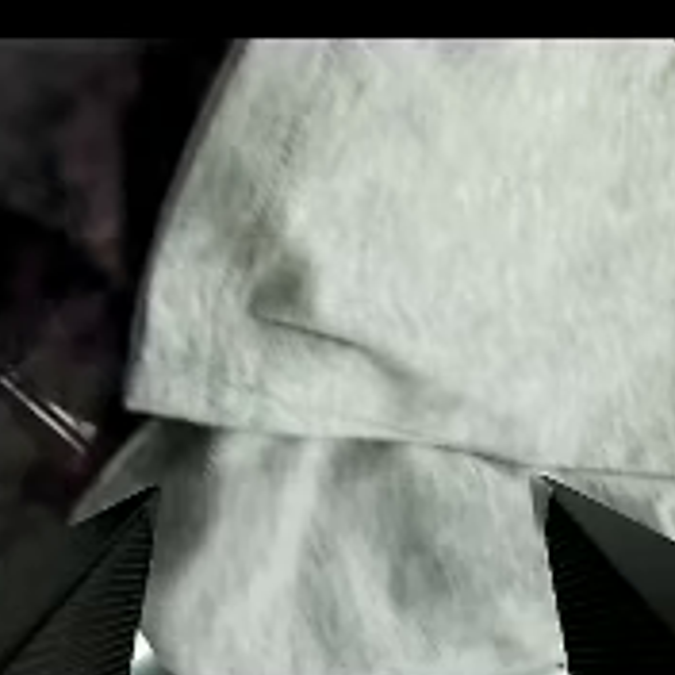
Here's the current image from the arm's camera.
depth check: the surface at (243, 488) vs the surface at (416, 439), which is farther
That's the surface at (416, 439).

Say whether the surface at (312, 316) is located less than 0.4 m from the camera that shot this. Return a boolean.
true

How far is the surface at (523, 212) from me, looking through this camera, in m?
Around 0.265 m.

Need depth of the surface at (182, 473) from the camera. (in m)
I'd estimate 0.213 m.

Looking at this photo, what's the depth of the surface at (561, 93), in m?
The camera is 0.259 m from the surface at (561, 93).

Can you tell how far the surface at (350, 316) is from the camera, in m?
0.234 m or so.

